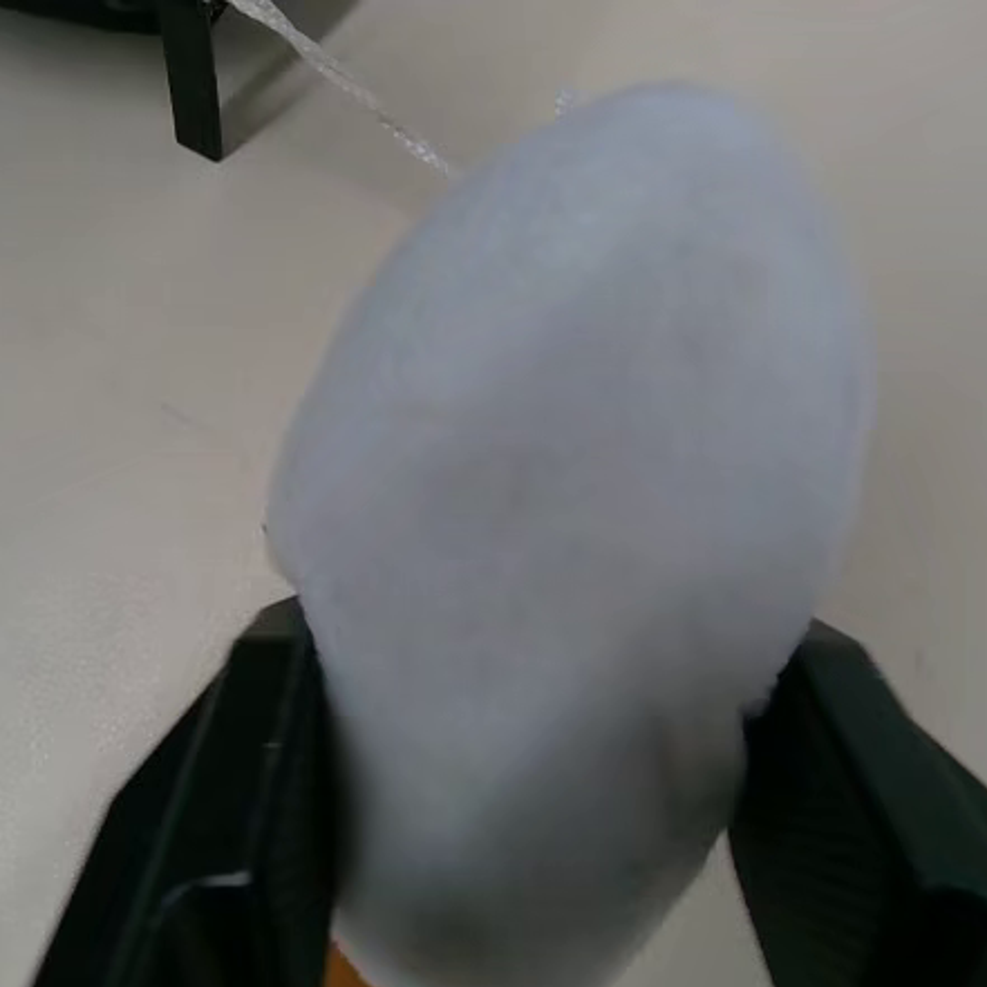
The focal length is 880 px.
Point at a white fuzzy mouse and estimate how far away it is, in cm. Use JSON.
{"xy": [569, 475], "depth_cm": 6.3}
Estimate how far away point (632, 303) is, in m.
0.064
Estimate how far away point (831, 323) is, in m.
0.071
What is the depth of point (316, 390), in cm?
8.0
